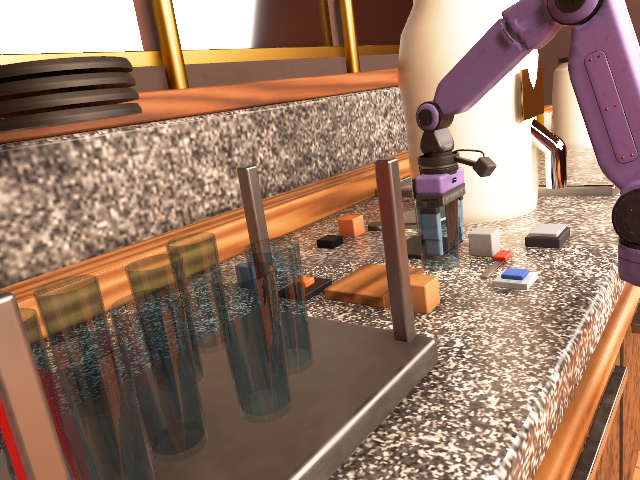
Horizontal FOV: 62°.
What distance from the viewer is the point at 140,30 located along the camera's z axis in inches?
69.75

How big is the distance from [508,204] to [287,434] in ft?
3.271

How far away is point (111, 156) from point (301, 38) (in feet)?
4.676

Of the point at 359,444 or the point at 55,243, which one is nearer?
the point at 359,444

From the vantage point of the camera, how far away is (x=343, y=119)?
1.988 metres

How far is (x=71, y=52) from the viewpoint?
1.575m

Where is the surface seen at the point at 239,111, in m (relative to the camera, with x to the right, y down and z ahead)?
(-0.237, -0.378, 1.578)

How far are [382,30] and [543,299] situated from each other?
2.441 m

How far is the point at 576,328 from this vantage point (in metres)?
0.761

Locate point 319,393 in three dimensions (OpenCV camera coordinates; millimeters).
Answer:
(-1, 175, 610)

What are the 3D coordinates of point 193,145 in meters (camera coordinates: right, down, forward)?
(-0.341, -0.254, 1.444)

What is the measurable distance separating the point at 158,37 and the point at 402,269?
1465mm

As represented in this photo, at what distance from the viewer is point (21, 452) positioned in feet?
1.046

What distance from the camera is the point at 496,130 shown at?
4.259 feet

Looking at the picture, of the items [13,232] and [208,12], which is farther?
[208,12]

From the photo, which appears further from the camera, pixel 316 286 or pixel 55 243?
pixel 55 243

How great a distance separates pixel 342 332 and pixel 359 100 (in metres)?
1.473

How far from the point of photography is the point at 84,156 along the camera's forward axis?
1.203 m

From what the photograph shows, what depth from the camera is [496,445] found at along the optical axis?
1.783 ft

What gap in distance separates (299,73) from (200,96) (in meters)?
0.917

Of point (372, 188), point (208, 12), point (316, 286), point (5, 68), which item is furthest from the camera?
point (208, 12)

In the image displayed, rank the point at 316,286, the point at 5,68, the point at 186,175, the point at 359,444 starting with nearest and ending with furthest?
1. the point at 359,444
2. the point at 5,68
3. the point at 316,286
4. the point at 186,175

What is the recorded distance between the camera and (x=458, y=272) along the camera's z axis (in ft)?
3.414
